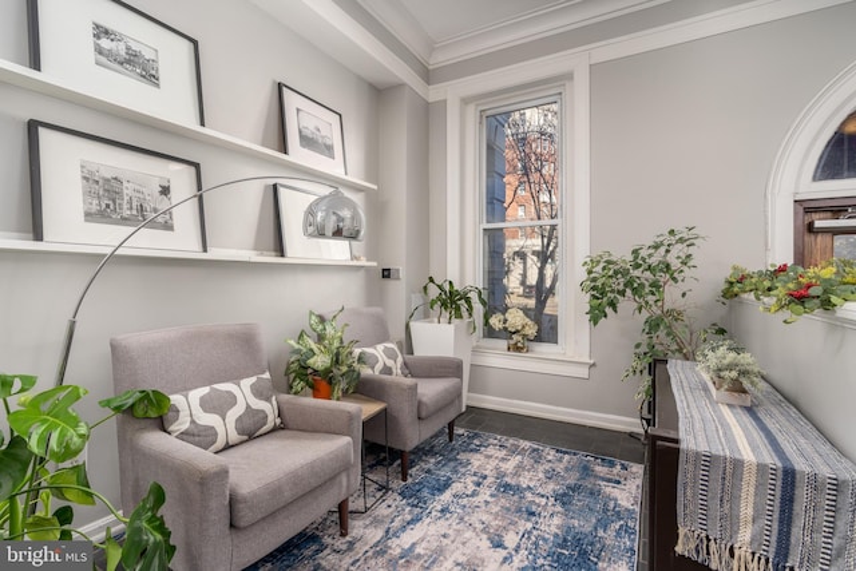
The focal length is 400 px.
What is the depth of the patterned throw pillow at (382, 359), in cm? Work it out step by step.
Endpoints: (355, 349), (409, 375)
True size ≈ 40.7 cm
Size in pixels = √((409 − 355)² + (375 − 349)²) = 60 px
Depth = focal length × true size ÷ size in pixels = 400 × 40.7 ÷ 60 = 271.3 cm
